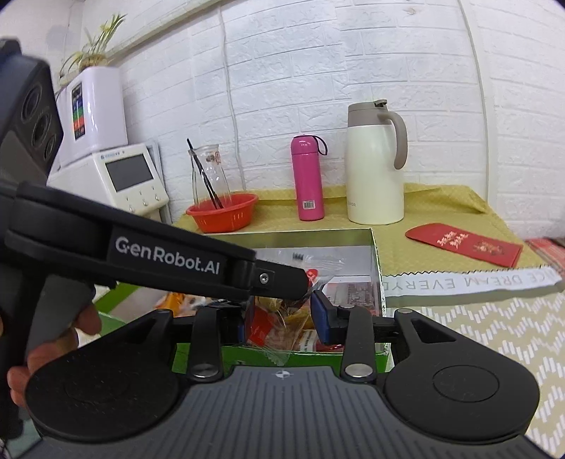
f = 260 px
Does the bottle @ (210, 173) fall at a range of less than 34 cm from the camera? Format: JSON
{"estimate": false}

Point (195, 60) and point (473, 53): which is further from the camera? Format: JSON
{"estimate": "point (195, 60)"}

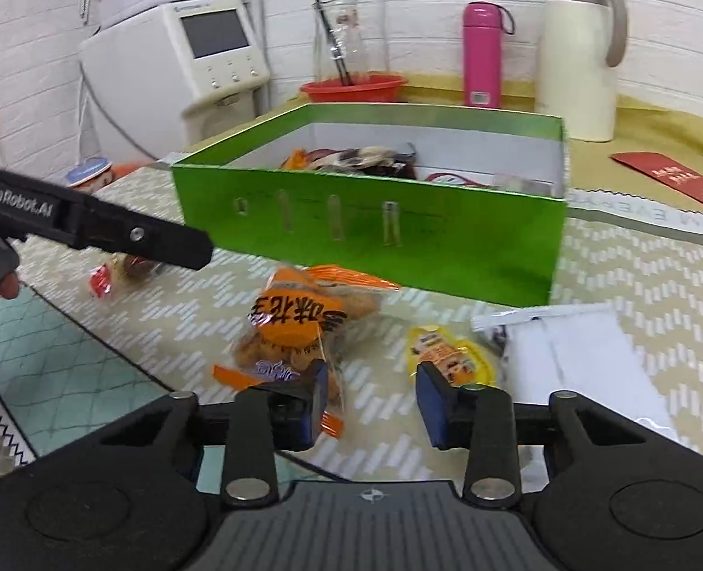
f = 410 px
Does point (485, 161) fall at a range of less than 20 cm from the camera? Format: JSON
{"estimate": false}

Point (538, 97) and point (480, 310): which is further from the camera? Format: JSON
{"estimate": "point (538, 97)"}

